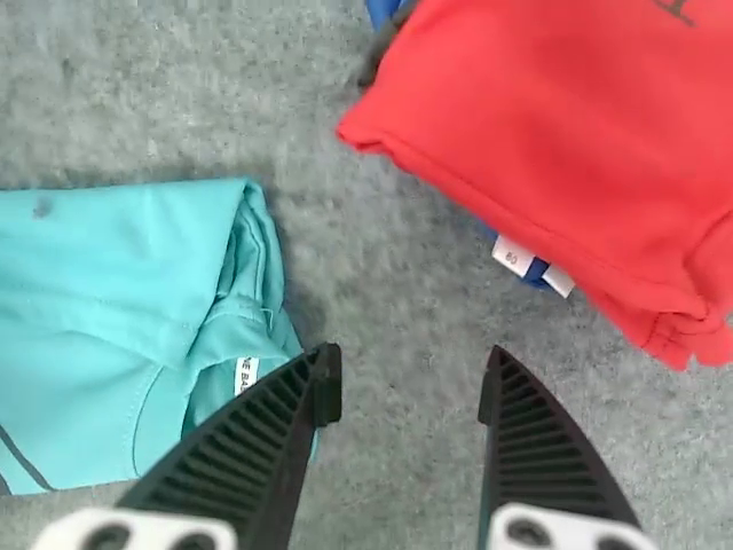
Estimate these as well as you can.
**Question:** If you stretched a string from the spot at column 148, row 371 straight to the spot at column 69, row 284, how long would it be, in inches?
**Answer:** 1.9 inches.

**Question:** What's the distance to the spot at column 245, row 524 from the camera position, in inches?
**Answer:** 3.1 inches.

**Question:** From where this photo was taken, how far away is the spot at column 457, row 380, in inches?
**Answer:** 9.6 inches.

**Question:** Tell me which of the spot at column 148, row 371 and the spot at column 657, row 347 sits nearer to the lens.
**Answer:** The spot at column 657, row 347.

